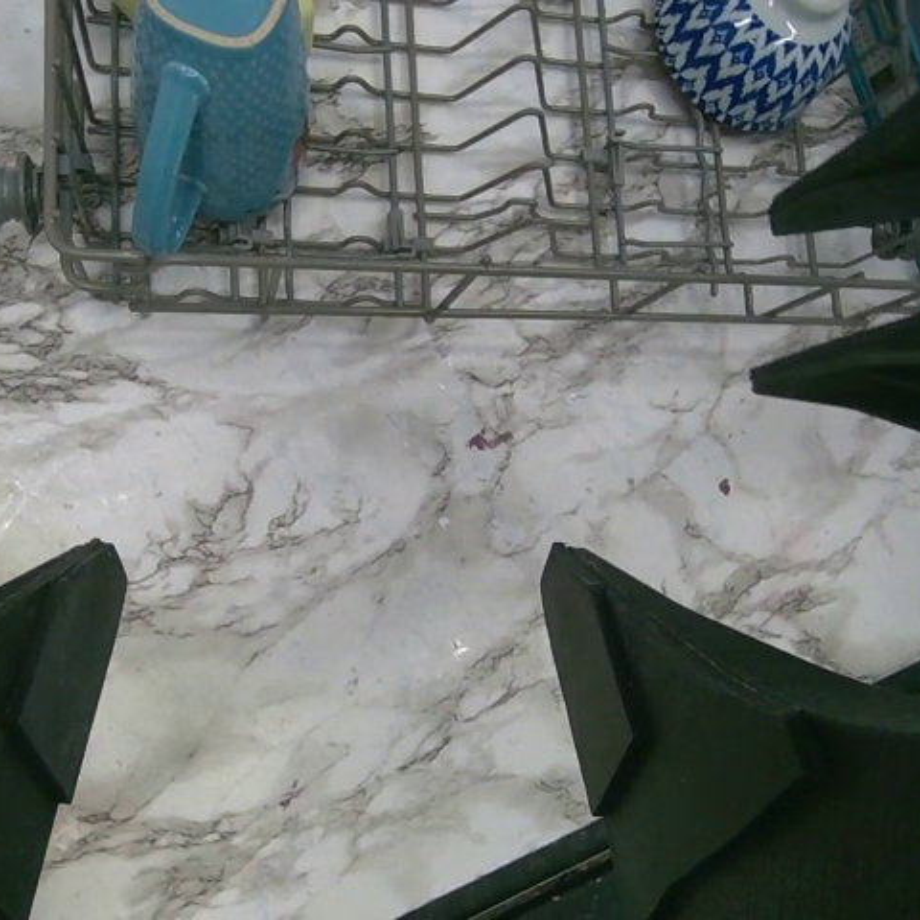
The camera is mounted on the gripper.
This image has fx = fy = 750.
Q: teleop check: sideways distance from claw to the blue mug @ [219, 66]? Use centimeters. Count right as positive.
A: -4.7
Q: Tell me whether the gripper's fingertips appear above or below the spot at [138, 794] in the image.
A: Above
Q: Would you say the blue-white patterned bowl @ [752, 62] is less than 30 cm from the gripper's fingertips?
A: No
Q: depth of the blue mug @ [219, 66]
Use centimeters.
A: 27.5
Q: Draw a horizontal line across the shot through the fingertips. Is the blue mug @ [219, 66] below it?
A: No
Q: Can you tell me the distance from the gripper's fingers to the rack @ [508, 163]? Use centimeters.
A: 34.3
